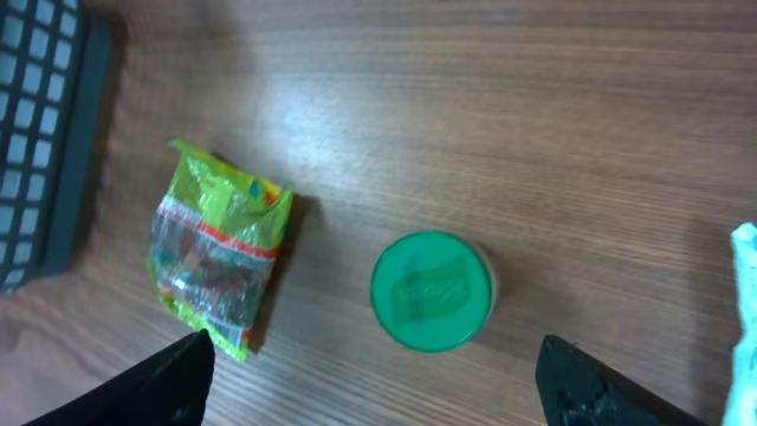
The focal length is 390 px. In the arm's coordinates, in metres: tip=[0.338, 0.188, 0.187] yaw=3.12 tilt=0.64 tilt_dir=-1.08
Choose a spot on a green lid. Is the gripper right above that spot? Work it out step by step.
Green lid: pixel (432, 295)
Spot straight below the gripper: (450, 303)
Offset right in the picture ≈ -0.010 m
Offset up in the picture ≈ 0.003 m
Picture right, in the arm's axes = (cos(yaw), sin(yaw)) = (cos(3.12), sin(3.12)) = (-1.000, 0.022)
Picture up, in the arm's axes = (-sin(yaw), cos(yaw)) = (-0.022, -1.000)
Move = offset right × picture right + offset up × picture up = -0.010 × (-1.000, 0.022) + 0.003 × (-0.022, -1.000) = (0.010, -0.003) m
Target = tip + move = (0.338, 0.188) + (0.010, -0.003) = (0.348, 0.185) m
Length of the move = √(0.010² + (-0.003)²) = 0.010 m
Lined up (within 0.02 m)? 0.010 < 0.02, so yes
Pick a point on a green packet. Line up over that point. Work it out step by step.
Green packet: pixel (221, 213)
Spot straight below the gripper: (450, 303)
Offset right in the picture ≈ -0.212 m
Offset up in the picture ≈ 0.060 m
Picture right, in the arm's axes = (cos(yaw), sin(yaw)) = (cos(3.12), sin(3.12)) = (-1.000, 0.022)
Picture up, in the arm's axes = (-sin(yaw), cos(yaw)) = (-0.022, -1.000)
Move = offset right × picture right + offset up × picture up = -0.212 × (-1.000, 0.022) + 0.060 × (-0.022, -1.000) = (0.211, -0.065) m
Target = tip + move = (0.338, 0.188) + (0.211, -0.065) = (0.549, 0.123) m
Length of the move = √(0.211² + (-0.065)²) = 0.221 m
Lined up before moving (within 0.02 m)? 0.221 ≥ 0.02, so no
